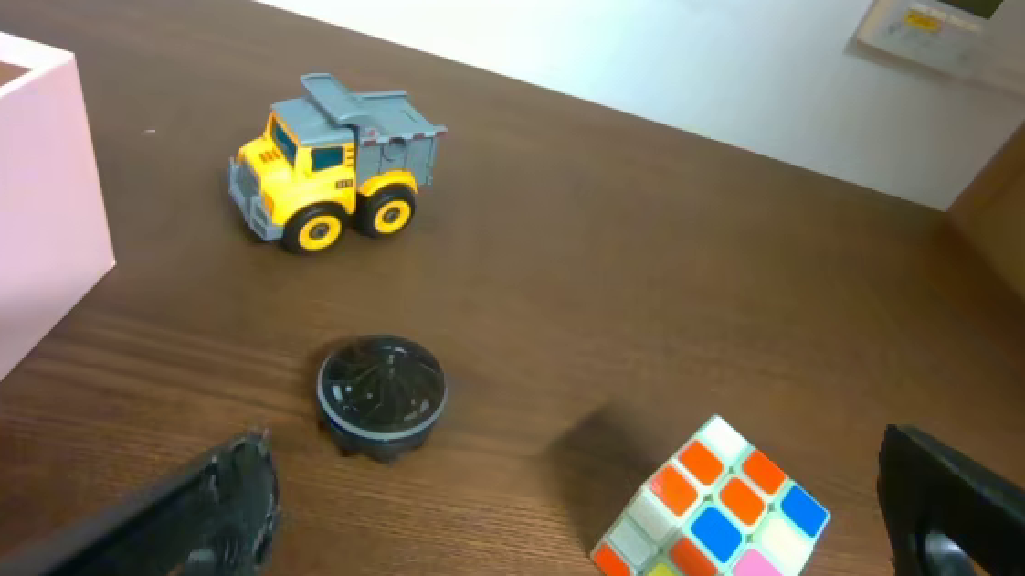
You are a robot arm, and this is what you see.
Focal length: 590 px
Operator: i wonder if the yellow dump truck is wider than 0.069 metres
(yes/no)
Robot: yes
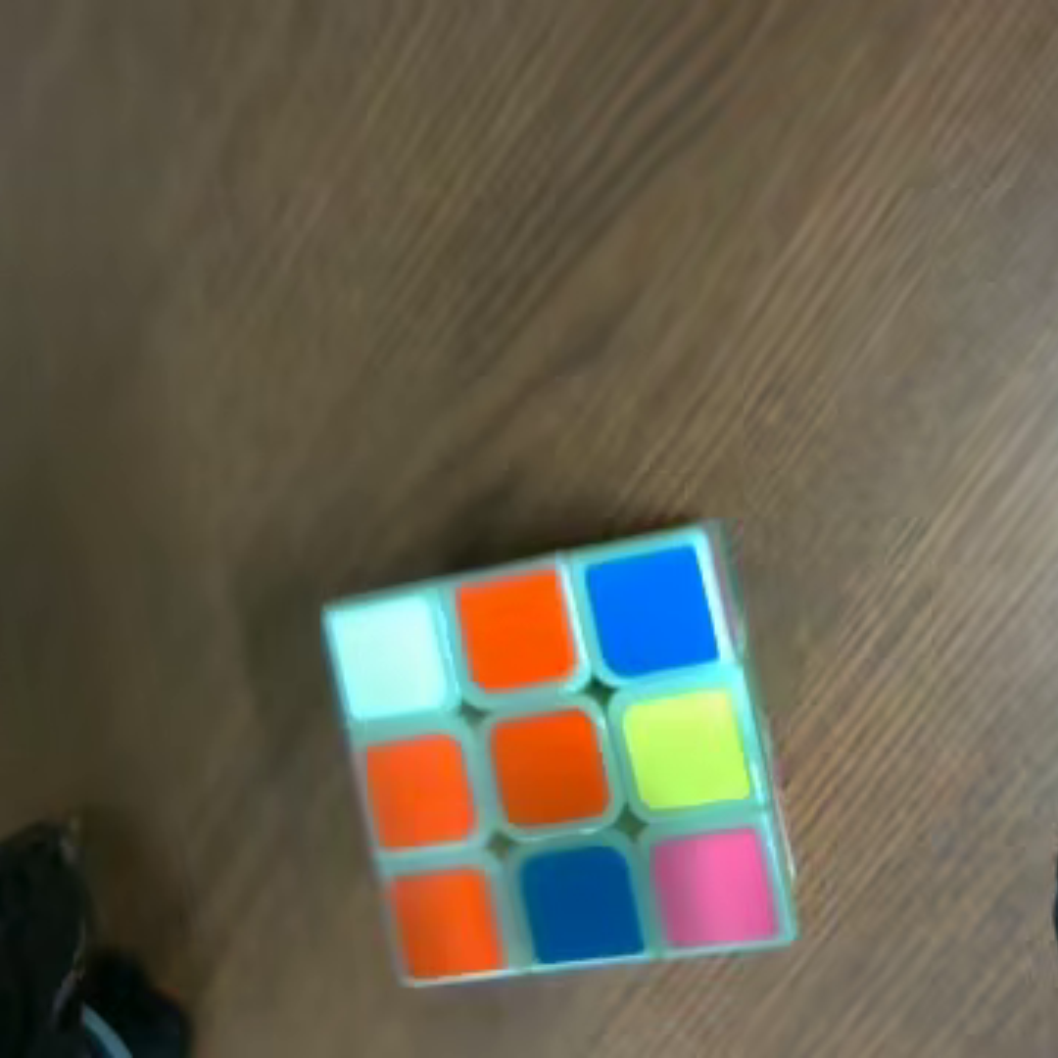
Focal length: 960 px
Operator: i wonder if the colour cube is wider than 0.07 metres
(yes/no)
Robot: no
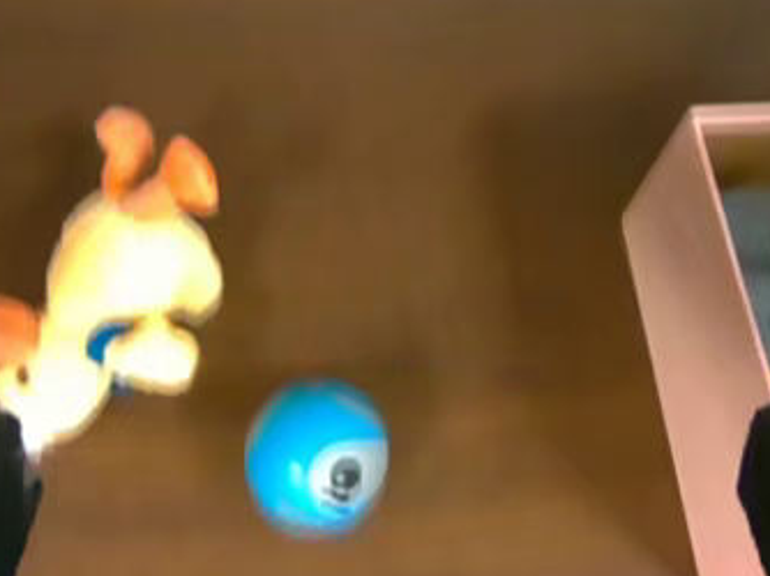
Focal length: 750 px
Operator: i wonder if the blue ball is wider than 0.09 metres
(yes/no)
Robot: no
